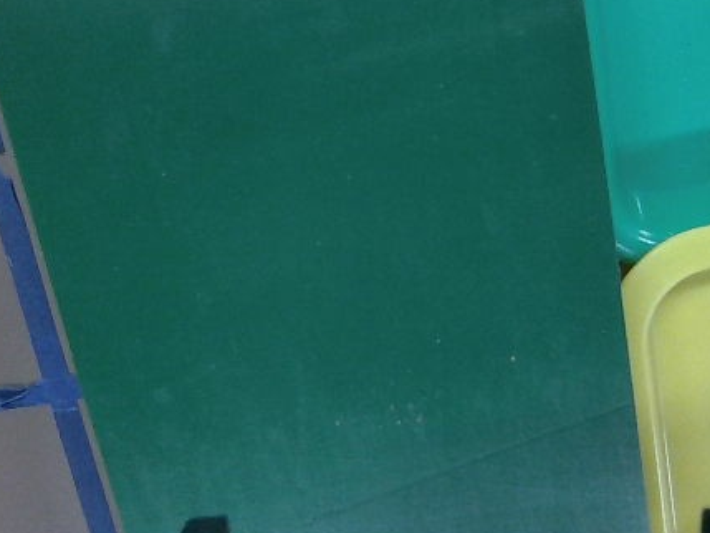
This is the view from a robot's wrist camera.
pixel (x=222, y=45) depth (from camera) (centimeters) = 19.4
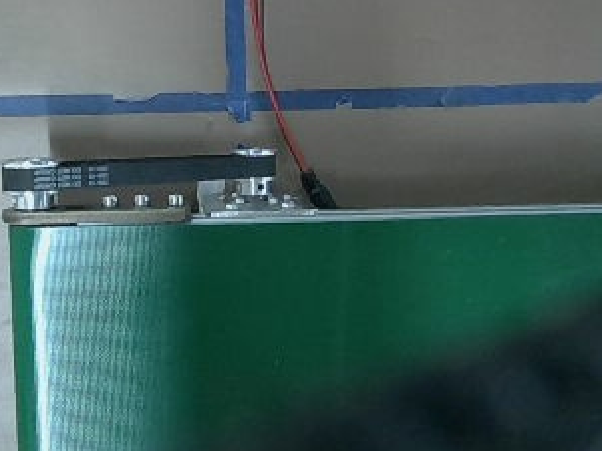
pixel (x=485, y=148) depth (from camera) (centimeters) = 48.4
